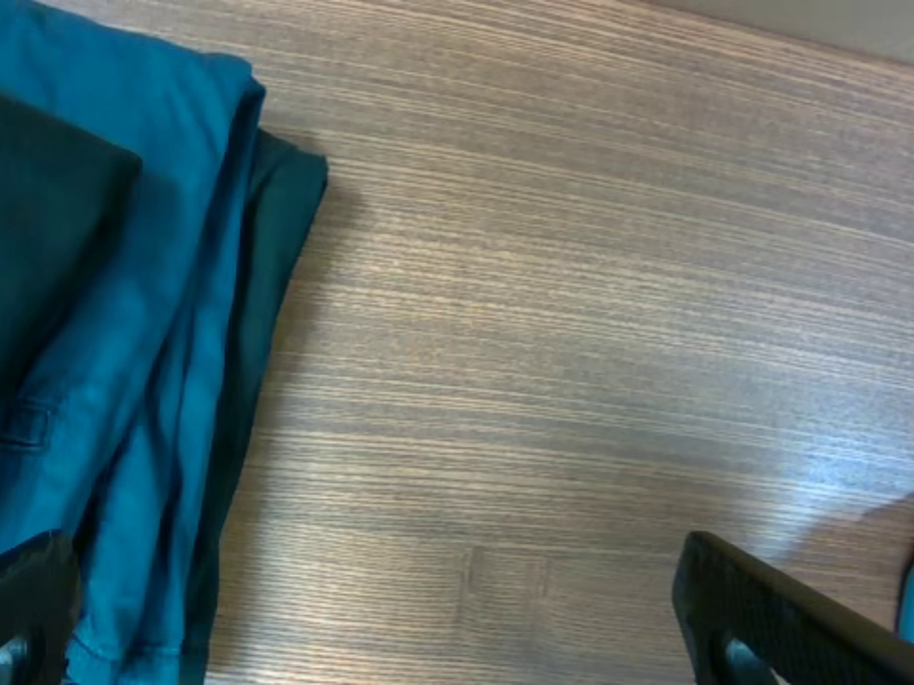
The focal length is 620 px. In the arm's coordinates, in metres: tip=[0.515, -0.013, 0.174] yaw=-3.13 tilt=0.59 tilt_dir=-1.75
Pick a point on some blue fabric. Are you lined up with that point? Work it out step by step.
Blue fabric: pixel (99, 444)
Where the gripper would land: (329, 468)
Gap right in the picture ~ -0.074 m
Gap up in the picture ~ 0.013 m
Picture right, in the arm's axes = (cos(yaw), sin(yaw)) = (cos(-3.13), sin(-3.13)) = (-1.000, -0.012)
Picture up, in the arm's axes = (-sin(yaw), cos(yaw)) = (0.012, -1.000)
Move = gap right * picture right + gap up * picture up = -0.074 * (-1.000, -0.012) + 0.013 * (0.012, -1.000) = (0.074, -0.012) m
New position = tip + move = (0.515, -0.013) + (0.074, -0.012) = (0.589, -0.025) m
Distance to move = sqrt(0.074**2 + (-0.012)**2) = 0.075 m
Lined up (within 0.02 m)? 0.075 >= 0.02, so no
